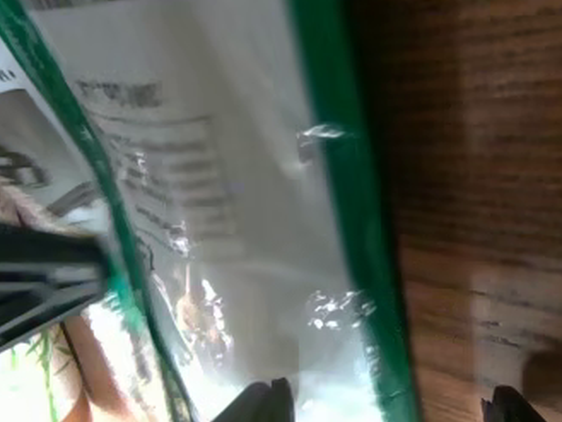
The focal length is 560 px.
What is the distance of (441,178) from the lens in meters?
0.08

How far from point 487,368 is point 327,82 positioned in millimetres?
57

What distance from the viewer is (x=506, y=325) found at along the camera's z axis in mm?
88

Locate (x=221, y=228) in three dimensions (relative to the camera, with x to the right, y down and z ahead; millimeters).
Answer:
(-10, 3, 99)

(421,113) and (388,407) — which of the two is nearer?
(421,113)

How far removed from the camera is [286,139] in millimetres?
87

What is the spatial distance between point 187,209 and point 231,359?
33 mm

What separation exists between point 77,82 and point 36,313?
0.08 m

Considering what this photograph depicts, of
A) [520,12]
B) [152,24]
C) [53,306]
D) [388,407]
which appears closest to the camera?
[520,12]

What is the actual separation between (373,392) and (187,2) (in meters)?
0.08

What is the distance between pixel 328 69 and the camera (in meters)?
0.08

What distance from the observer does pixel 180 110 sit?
0.301 ft

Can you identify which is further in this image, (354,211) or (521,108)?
(354,211)

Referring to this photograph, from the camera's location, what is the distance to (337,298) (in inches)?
3.89

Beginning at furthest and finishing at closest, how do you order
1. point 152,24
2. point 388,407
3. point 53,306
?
1. point 53,306
2. point 388,407
3. point 152,24

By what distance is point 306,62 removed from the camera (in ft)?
0.27

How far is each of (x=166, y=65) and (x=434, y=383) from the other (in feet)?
0.25

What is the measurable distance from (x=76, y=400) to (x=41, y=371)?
0.03 m

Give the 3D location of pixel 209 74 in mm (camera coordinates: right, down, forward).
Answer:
(-10, -21, 86)

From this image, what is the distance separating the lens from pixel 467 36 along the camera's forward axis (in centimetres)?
7.2

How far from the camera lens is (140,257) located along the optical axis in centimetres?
12.3

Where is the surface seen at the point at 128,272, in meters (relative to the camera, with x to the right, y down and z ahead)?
(-0.036, 0.015, 0.142)

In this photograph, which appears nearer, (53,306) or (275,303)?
(275,303)
